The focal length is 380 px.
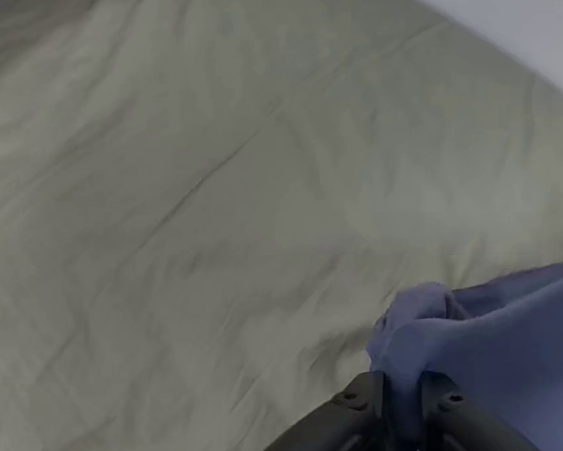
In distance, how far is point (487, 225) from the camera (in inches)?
15.56

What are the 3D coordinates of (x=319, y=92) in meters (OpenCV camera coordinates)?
(0.043, -0.168, 0.464)

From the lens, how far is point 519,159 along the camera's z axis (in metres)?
0.505

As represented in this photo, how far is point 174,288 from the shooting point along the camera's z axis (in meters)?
0.279

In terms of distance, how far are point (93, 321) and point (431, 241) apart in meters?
0.310

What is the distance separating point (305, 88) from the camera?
0.460 metres

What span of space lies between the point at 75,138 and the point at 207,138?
13.3 cm

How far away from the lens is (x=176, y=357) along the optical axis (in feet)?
0.825

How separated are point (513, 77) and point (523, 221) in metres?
0.518

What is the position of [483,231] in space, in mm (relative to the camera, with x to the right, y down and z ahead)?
(228, 8, 388)

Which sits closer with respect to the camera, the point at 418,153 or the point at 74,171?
the point at 74,171

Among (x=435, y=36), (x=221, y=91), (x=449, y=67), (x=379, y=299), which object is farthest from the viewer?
(x=435, y=36)

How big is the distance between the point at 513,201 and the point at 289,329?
35.6 centimetres

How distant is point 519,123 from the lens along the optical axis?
1.907 ft

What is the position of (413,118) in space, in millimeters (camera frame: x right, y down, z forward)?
(177, -149, 485)

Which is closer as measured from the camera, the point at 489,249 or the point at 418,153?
the point at 489,249

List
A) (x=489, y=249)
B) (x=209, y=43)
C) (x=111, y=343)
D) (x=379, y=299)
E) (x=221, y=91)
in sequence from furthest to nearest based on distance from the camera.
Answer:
(x=209, y=43) → (x=221, y=91) → (x=489, y=249) → (x=379, y=299) → (x=111, y=343)

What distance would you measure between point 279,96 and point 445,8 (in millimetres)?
744

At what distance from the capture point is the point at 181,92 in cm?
40.2

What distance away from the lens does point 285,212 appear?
13.44 inches

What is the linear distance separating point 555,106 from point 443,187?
59.6 centimetres

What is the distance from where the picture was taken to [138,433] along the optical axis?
216mm

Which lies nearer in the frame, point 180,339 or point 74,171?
point 180,339
